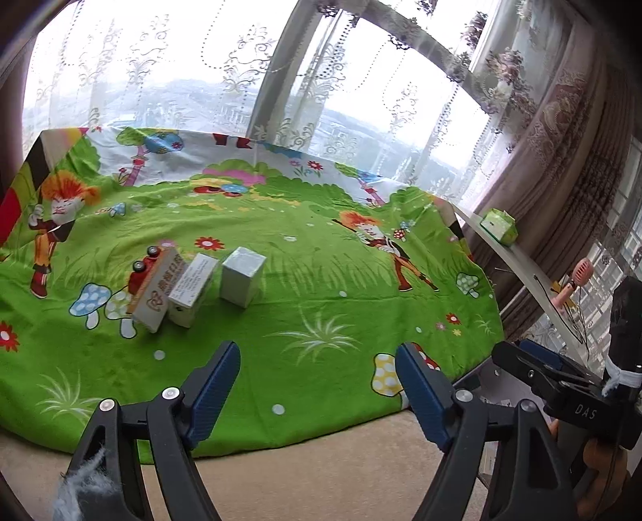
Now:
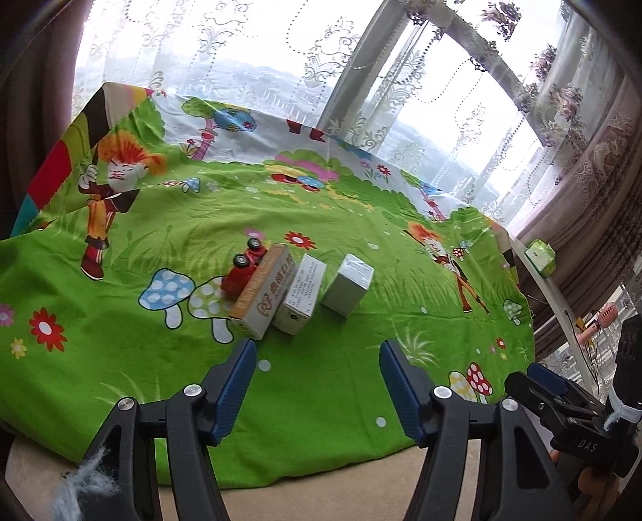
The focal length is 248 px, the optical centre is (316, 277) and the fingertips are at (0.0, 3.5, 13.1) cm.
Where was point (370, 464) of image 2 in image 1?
[267, 453]
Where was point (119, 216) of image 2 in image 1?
[60, 245]
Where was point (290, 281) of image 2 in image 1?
[179, 278]
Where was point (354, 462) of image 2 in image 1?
[246, 449]
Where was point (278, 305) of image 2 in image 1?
[169, 300]
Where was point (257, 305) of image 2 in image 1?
[146, 301]
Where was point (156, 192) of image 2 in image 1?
[88, 221]
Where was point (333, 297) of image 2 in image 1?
[226, 290]
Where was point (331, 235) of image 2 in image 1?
[244, 234]
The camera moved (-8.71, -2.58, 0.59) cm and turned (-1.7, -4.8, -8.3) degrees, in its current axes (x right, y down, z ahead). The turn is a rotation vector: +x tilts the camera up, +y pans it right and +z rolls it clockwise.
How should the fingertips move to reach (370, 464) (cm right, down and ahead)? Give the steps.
Match in image 1: (267, 453)
Lens distortion: too large to triangulate
Estimated depth ≈ 15.0 cm
Right of the camera ≈ 4.3 cm
Down from the camera ≈ 14.7 cm
From the fingertips = (right, down, depth) − fingertips = (4.3, 14.7, 15.0) − (0.0, 3.5, 13.1) = (4.3, 11.2, 1.9) cm
Between the fingers? no
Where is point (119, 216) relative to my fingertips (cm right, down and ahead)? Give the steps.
Match in image 1: (60, 245)
Lens distortion: too large to triangulate
Estimated depth ≈ 20.0 cm
Right of the camera ≈ -21.3 cm
Down from the camera ≈ -6.6 cm
From the fingertips = (right, down, depth) − fingertips = (-21.3, -6.6, 20.0) − (0.0, 3.5, 13.1) = (-21.3, -10.1, 6.9) cm
Between the fingers? no
